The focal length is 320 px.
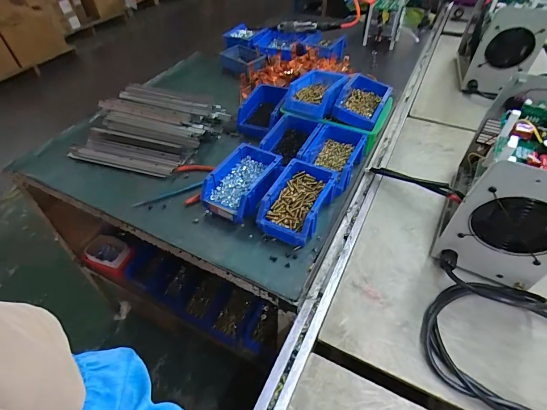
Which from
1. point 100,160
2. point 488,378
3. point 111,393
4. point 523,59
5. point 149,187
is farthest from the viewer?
point 523,59

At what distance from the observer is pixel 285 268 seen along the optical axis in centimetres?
56.2

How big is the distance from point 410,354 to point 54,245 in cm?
194.9

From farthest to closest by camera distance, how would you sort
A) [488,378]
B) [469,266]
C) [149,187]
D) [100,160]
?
[100,160] > [149,187] > [469,266] > [488,378]

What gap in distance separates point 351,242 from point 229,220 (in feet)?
0.796

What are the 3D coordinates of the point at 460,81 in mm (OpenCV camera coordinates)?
(601, -398, 1020)

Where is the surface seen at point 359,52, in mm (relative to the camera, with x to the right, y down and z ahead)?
(328, -585, 1215)

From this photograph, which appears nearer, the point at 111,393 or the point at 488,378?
the point at 111,393

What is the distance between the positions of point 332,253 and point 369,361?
19.4 cm

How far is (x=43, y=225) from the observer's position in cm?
174.7

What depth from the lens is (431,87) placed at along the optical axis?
3.385 ft

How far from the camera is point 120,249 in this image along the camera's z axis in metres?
1.077

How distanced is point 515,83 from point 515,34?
407 mm

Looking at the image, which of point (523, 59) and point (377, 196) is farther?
point (523, 59)

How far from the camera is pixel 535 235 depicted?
1.443 ft

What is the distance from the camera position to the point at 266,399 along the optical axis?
0.437 m

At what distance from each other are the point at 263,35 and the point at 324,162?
2.195ft

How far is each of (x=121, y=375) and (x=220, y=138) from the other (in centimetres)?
65.0

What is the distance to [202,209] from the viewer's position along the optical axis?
659mm

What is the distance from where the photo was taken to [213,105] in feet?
2.731

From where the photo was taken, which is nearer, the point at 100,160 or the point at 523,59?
the point at 100,160

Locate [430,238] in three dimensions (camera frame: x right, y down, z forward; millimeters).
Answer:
(305, 65, 615)

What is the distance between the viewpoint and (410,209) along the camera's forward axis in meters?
0.669
